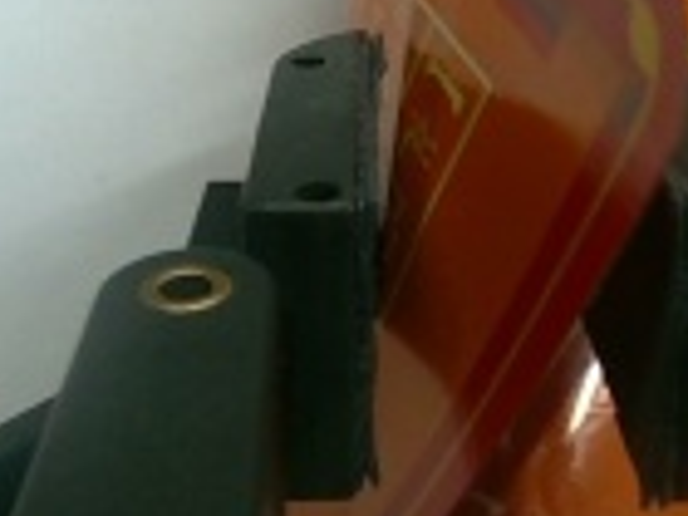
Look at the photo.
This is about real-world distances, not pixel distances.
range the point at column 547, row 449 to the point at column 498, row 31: 4.4 centimetres
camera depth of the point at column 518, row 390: 8.1 centimetres
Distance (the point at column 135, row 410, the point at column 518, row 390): 3.0 centimetres
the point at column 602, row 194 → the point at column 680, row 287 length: 1.0 centimetres
